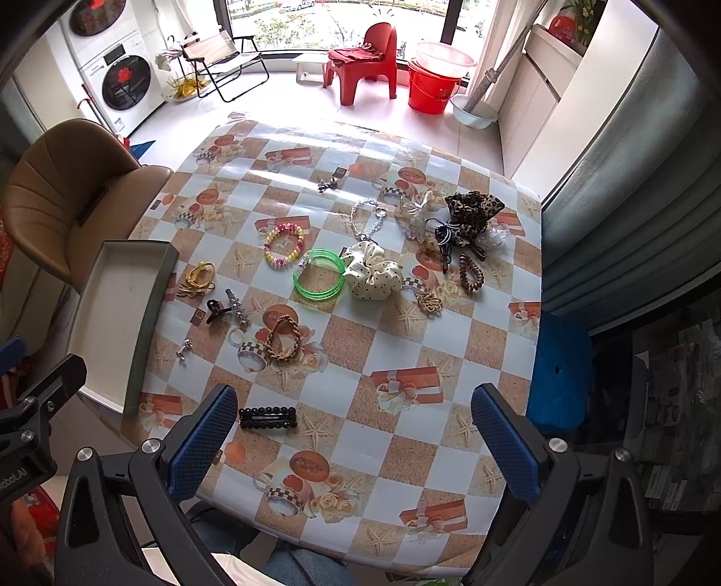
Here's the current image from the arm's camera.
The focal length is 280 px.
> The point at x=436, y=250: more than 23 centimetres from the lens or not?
yes
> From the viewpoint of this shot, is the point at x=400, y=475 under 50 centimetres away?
yes
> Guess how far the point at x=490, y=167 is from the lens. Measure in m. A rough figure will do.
approximately 1.26 metres
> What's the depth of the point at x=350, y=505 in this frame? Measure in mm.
approximately 298 millimetres
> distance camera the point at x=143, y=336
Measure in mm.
approximately 335 millimetres
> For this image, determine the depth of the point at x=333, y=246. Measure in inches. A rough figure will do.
approximately 17 inches
